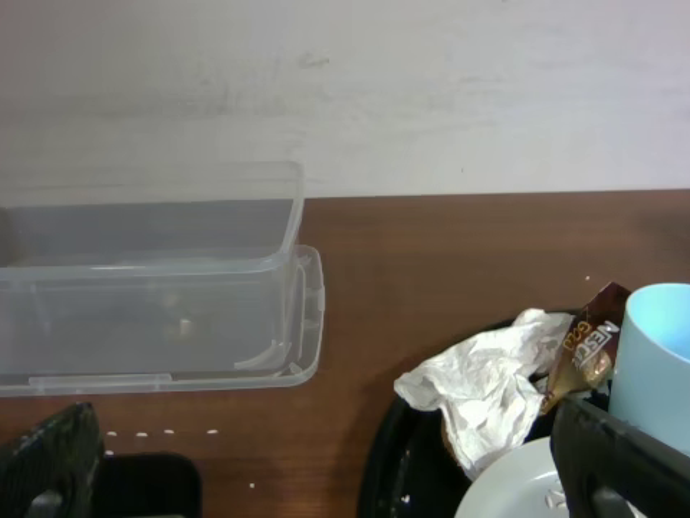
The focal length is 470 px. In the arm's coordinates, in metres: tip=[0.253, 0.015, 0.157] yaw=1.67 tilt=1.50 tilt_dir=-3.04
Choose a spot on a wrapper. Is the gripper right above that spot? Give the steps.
Wrapper: pixel (584, 350)
Spot straight below the gripper: below the image
Error right in the image ≈ 0.156 m
Error up in the image ≈ 0.162 m
Image right, in the arm's axes = (cos(yaw), sin(yaw)) = (cos(1.67), sin(1.67)) = (-0.099, 0.995)
Image up, in the arm's axes = (-sin(yaw), cos(yaw)) = (-0.995, -0.099)
Move = error right * image right + error up * image up = 0.156 * (-0.099, 0.995) + 0.162 * (-0.995, -0.099) = (-0.177, 0.139) m
Goal = tip + move = (0.253, 0.015) + (-0.177, 0.139) = (0.076, 0.154) m
Distance to move = sqrt((-0.177)^2 + 0.139^2) = 0.225 m
Lined up (within 0.02 m)? 0.225 >= 0.02, so no
